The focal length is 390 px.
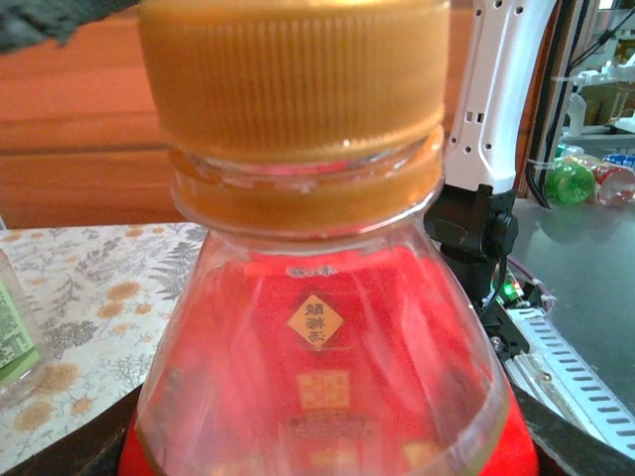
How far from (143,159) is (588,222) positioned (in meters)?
0.76

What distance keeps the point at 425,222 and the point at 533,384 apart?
182mm

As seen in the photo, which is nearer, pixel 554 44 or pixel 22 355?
pixel 22 355

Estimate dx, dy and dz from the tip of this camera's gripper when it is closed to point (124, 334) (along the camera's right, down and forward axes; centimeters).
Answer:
(-21.6, 7.5, 33.0)

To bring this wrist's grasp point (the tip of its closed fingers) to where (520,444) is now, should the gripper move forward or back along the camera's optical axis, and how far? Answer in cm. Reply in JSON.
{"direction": "back", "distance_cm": 3.6}

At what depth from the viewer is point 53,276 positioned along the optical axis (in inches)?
21.02

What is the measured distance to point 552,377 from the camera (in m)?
0.35

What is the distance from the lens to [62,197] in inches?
27.57

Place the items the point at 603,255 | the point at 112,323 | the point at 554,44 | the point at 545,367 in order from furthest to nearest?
the point at 554,44
the point at 603,255
the point at 112,323
the point at 545,367

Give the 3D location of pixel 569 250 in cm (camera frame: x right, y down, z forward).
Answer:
(36.7, 1.9, 56.1)

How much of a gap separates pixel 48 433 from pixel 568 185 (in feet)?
2.64

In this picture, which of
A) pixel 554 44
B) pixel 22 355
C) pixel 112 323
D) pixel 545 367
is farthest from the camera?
pixel 554 44

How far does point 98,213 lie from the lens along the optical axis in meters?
0.72

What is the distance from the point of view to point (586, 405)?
1.071 ft

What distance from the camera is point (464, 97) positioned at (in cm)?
35.2

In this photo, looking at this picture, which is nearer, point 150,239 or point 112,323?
point 112,323

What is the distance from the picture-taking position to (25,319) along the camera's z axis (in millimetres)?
339

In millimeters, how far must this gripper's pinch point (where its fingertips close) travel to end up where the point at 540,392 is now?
328

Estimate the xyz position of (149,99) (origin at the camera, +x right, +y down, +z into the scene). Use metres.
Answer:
(-0.277, -0.226, 0.631)

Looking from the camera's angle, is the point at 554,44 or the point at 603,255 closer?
the point at 603,255

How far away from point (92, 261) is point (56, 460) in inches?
23.43

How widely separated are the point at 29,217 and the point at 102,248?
236 mm

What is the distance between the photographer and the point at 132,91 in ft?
2.05

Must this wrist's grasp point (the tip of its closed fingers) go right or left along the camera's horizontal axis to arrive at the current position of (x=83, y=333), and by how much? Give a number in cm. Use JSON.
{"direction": "left", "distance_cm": 26.3}

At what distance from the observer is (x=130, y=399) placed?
68mm

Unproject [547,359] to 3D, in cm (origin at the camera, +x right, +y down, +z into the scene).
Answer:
(22.3, 11.9, 37.4)

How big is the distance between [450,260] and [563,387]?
15.2cm
